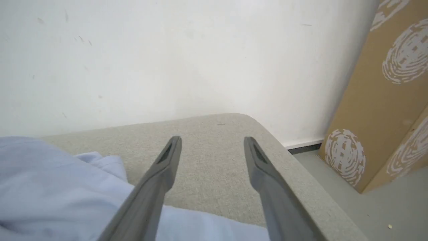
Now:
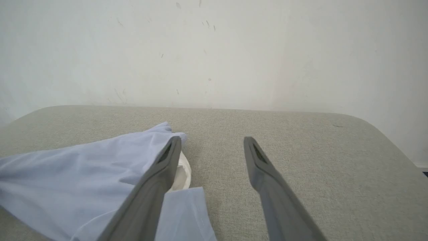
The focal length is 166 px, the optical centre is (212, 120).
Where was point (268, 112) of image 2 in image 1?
[161, 122]
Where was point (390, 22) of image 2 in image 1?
[250, 33]
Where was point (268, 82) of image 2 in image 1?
[164, 93]
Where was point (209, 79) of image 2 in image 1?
[99, 96]
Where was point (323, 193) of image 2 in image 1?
[192, 190]
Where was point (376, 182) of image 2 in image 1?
[241, 167]
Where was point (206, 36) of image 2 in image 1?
[83, 51]
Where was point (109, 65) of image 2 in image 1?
out of view
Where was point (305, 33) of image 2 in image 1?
[185, 45]
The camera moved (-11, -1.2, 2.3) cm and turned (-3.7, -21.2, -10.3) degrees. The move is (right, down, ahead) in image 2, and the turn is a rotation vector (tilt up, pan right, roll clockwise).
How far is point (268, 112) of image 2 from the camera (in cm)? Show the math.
Same point in image 1: (161, 122)
Lens distortion: small
With the camera's turn undone = (161, 122) rotated by (3.7, 21.2, 10.3) degrees = (225, 108)
Shift in x = 225 - 268 = -43 px
Pixels from centre = 225 - 212 = 13 px
Depth = (focal length * move right - pixels from centre * move ahead) / shift = (166 * (-11) - 13 * 2.3) / (-43) = (-1826 - 29.9) / (-43) = -1855.9 / (-43) = 43.2 cm
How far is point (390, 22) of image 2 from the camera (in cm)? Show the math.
Same point in image 1: (250, 33)
Lens distortion: too large to triangulate
Depth by eye ≈ 38.0 cm
